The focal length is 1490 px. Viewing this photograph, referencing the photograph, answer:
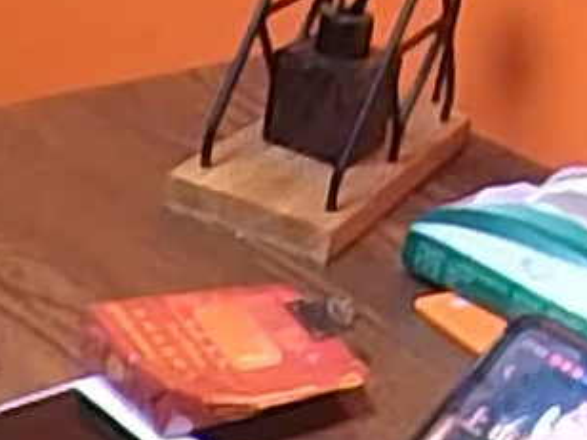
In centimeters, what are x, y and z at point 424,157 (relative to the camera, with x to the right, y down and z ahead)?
(6.0, -2.9, 71.4)

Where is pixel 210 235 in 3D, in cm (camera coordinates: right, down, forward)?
(-3.5, 0.6, 63.6)

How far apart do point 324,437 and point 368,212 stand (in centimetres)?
16.9

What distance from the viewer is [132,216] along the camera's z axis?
63.8cm

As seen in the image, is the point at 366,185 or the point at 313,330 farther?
the point at 366,185

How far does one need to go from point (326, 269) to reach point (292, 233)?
2.1 centimetres

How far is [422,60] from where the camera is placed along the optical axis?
684 millimetres

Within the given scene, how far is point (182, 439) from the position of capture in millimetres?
475

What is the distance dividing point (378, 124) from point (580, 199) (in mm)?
107

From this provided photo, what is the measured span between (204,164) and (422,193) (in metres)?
0.105

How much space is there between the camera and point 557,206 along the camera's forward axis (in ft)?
2.022

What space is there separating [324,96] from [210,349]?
20.3 centimetres

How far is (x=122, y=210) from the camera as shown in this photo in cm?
63.9

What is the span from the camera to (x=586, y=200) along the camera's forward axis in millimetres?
613

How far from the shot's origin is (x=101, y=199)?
64.3 cm

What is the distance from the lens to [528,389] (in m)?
0.353

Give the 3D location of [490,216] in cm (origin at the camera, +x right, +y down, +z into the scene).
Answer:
(7.9, -0.1, 62.3)

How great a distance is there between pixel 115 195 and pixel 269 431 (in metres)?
0.181

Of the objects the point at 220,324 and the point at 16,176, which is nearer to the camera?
the point at 220,324

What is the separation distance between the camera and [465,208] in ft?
2.061

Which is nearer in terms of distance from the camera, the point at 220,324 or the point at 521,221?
the point at 220,324
